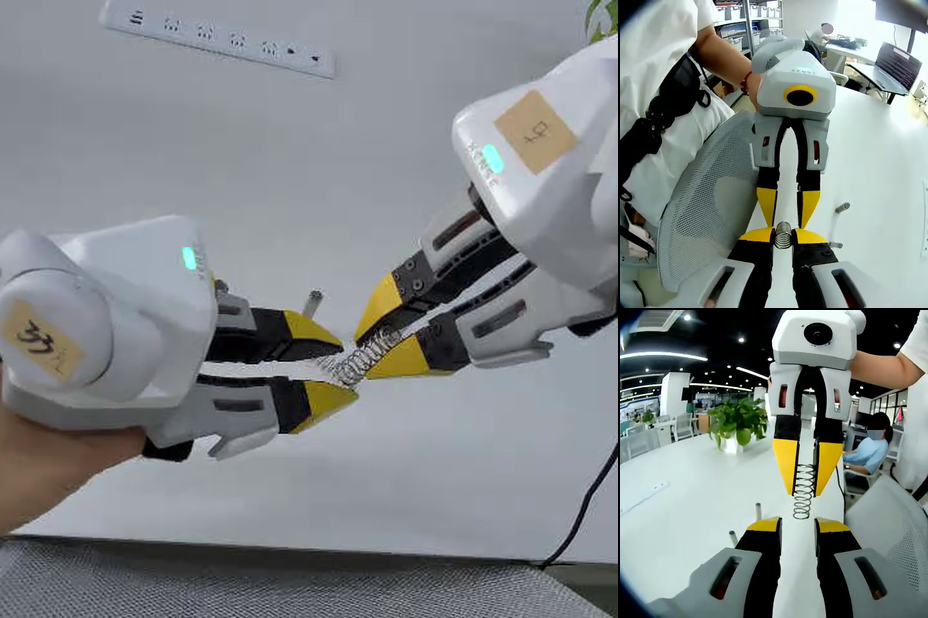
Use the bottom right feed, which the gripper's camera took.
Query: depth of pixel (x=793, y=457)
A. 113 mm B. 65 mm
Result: A
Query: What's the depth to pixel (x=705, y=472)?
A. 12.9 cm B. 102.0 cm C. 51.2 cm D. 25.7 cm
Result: C
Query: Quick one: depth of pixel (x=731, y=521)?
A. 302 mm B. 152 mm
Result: A
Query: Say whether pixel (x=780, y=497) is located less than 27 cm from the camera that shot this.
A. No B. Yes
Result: A
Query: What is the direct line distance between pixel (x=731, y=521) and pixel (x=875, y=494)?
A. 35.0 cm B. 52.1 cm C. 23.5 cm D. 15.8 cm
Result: A
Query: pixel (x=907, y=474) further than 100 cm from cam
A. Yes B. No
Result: A
